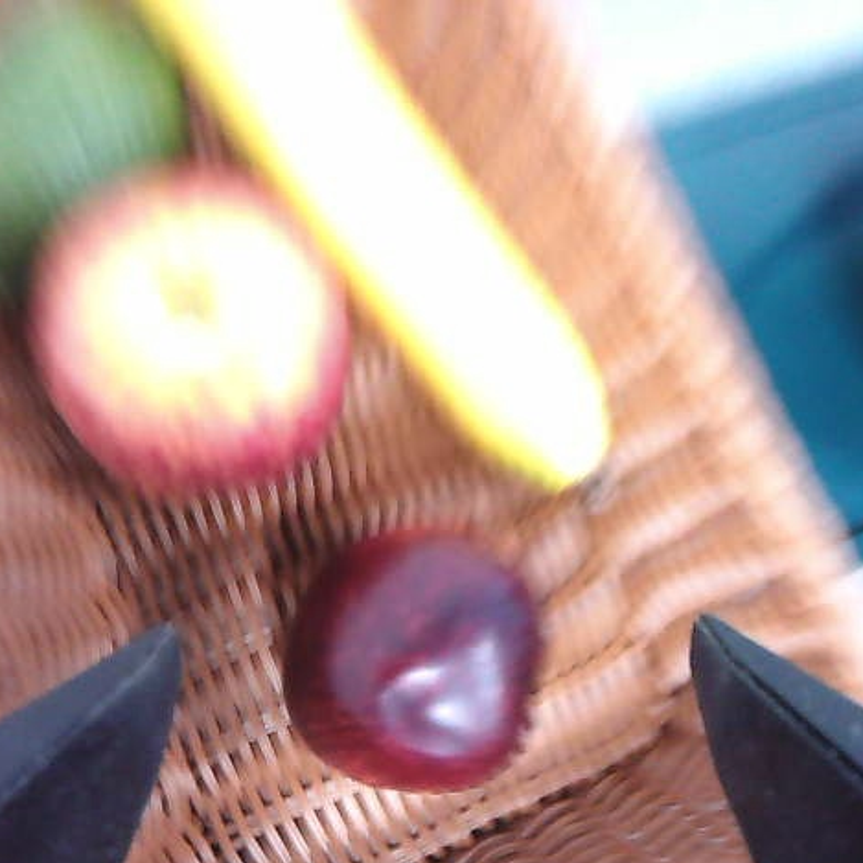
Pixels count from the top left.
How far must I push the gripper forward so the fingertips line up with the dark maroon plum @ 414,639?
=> 4.8 centimeters.
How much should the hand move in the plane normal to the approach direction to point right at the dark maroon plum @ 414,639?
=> It's 0.6 centimeters left and 3.2 centimeters down in the gripper's frame.
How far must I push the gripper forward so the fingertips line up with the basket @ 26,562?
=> 7.4 centimeters.
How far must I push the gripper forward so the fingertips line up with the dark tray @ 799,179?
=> 21.8 centimeters.
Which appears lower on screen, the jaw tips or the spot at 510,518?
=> The jaw tips are lower in the image.
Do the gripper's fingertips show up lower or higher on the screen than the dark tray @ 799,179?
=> In the image, the gripper's fingertips appear lower than the dark tray @ 799,179.
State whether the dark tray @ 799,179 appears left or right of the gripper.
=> Right, that's it.
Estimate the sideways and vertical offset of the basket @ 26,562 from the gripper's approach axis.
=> To line the gripper up with the basket @ 26,562 in its own frame, it should move 10.0 centimeters left and 2.6 centimeters down.
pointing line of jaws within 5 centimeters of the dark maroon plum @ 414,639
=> yes
